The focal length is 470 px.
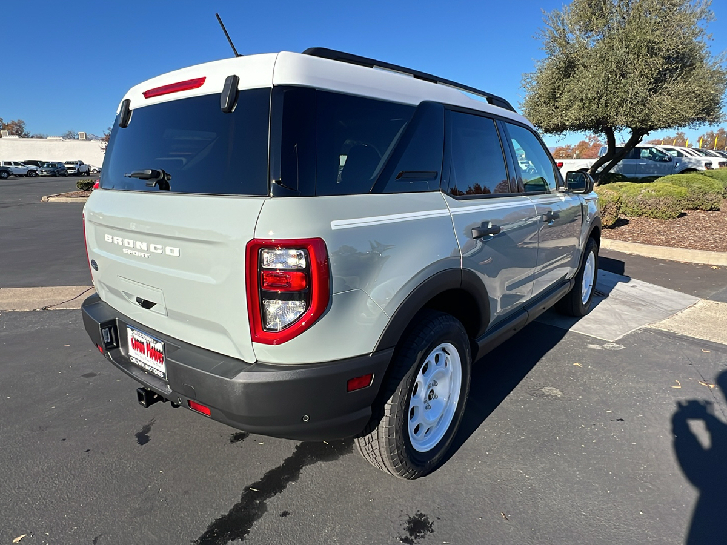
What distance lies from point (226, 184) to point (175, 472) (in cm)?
160

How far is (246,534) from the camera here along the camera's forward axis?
6.98 feet

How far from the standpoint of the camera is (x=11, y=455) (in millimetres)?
2606

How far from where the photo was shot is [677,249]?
820cm

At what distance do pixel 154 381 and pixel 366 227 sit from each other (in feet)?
4.39

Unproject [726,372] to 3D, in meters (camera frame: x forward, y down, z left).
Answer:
(3.85, 0.80, -2.91)

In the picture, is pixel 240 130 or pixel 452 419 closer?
pixel 240 130

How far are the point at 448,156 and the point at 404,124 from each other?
392mm

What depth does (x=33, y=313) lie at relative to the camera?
496 centimetres

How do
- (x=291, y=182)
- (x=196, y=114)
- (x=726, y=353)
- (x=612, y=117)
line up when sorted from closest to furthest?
1. (x=291, y=182)
2. (x=196, y=114)
3. (x=726, y=353)
4. (x=612, y=117)

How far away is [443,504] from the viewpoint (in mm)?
2347

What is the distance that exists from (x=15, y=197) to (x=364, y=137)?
24858 millimetres

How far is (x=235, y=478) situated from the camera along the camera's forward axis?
8.20ft

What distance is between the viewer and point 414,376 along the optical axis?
2283 mm

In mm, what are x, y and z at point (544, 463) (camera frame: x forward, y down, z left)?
(2665, 1070, -1015)

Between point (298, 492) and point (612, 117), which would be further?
point (612, 117)

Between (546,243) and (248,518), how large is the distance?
280cm

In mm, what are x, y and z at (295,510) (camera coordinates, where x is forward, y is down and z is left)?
(2283, 1154, 332)

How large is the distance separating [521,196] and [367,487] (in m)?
2.21

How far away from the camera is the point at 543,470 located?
261 cm

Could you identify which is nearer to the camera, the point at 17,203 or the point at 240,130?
the point at 240,130

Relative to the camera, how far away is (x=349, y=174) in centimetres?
206

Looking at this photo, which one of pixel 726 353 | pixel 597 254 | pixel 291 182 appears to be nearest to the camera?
pixel 291 182
